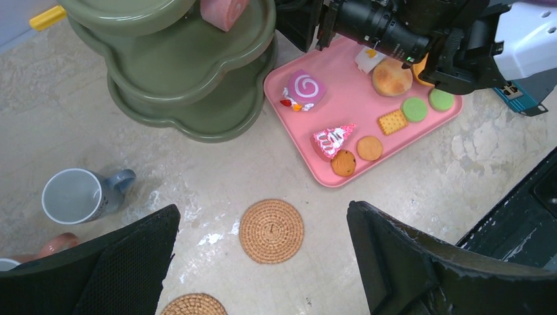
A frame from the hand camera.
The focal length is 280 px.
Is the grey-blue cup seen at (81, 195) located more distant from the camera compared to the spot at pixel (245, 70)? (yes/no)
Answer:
no
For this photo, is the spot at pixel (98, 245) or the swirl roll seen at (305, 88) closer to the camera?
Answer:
The spot at pixel (98, 245), I think.
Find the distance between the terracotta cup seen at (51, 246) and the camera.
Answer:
I'd say 33.7 cm.
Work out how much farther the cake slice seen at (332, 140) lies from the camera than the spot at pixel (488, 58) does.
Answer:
15.1 cm farther.
